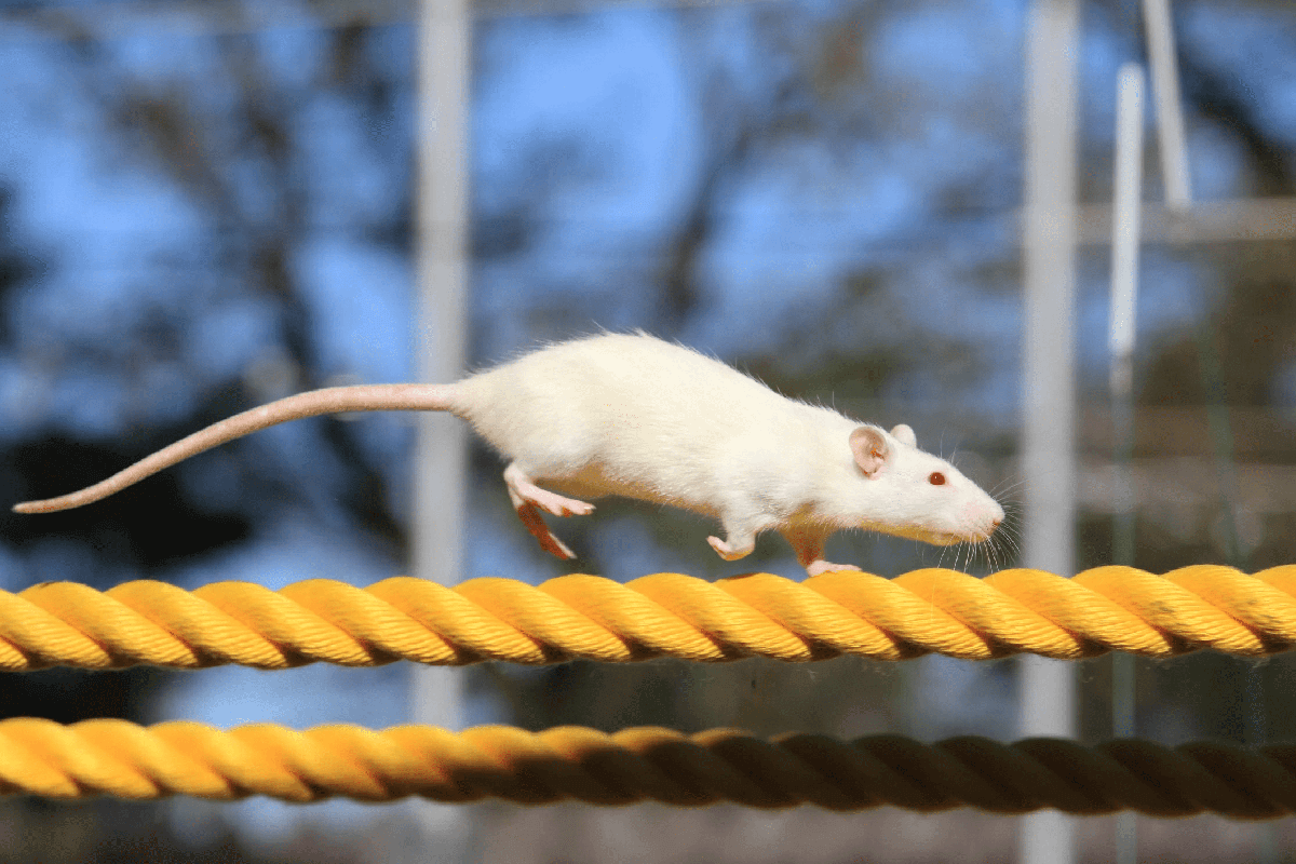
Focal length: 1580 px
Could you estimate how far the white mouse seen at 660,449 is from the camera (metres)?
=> The depth is 0.543 m.
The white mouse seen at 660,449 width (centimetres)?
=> I'd estimate 5.6 cm.
